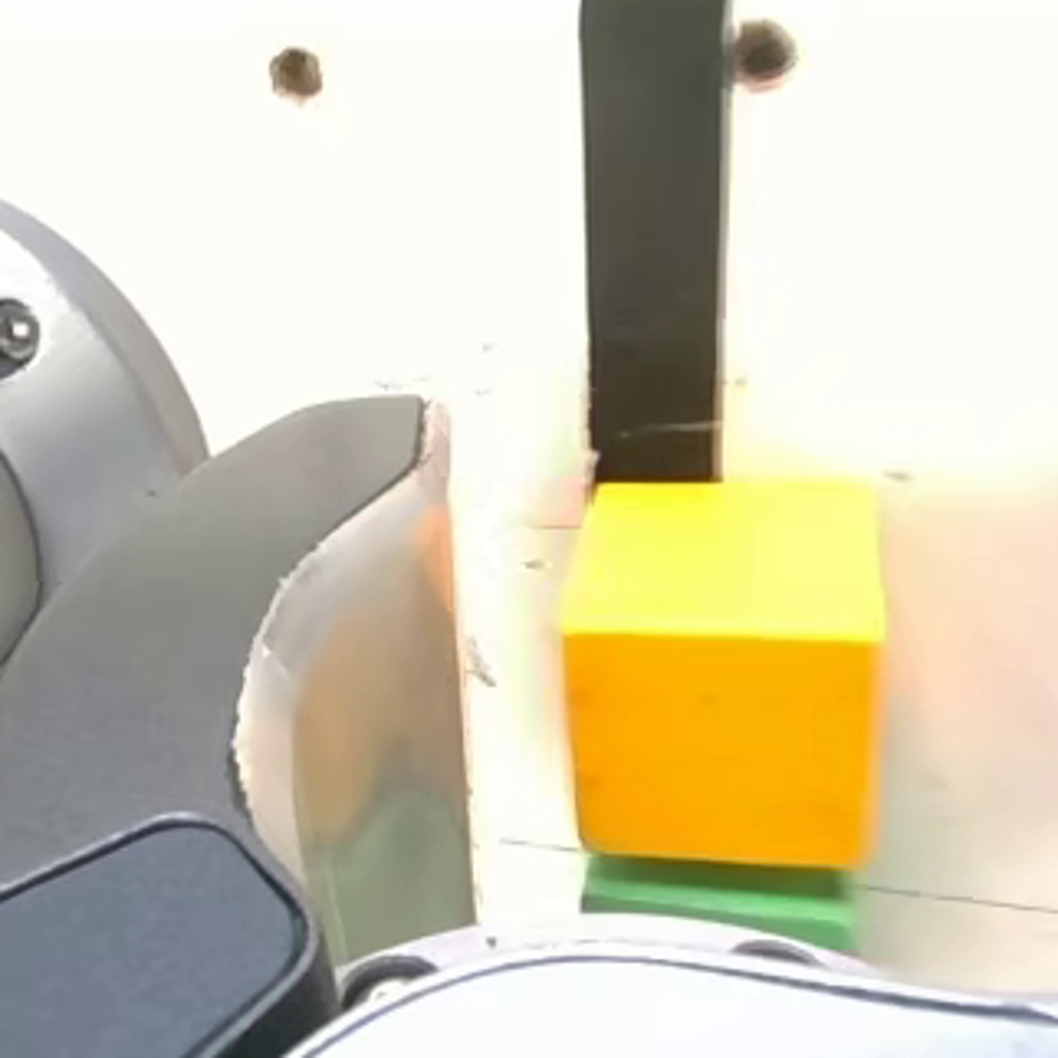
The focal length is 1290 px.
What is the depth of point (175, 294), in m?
0.204
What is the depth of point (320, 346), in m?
0.203
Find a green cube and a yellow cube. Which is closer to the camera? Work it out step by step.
Green cube: at (717, 892), depth ≈ 18.8 cm
Yellow cube: at (727, 671), depth ≈ 16.6 cm
Compare the depths: 16.6 < 18.8
Closer: yellow cube
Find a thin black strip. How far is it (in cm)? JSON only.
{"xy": [652, 218], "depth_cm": 18.0}
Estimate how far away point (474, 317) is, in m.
0.194
